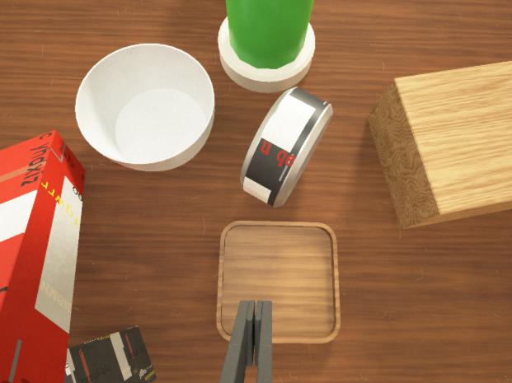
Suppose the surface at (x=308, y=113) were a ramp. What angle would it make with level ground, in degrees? 14
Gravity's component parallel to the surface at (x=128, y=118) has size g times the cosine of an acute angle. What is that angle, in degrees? 90
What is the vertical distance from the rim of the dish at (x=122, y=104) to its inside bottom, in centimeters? 4.3
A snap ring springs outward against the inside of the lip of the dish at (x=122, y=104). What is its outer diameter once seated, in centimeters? 10.1
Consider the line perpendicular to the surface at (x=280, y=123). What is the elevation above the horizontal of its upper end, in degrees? 82
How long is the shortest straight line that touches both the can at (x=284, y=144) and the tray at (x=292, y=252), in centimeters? 1.4
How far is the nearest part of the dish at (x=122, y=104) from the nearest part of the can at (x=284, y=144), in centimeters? 4.2
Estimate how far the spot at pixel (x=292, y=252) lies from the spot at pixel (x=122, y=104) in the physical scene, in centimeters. 19.9
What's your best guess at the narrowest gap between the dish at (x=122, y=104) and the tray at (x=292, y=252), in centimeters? 6.1
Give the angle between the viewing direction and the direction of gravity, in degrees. 17
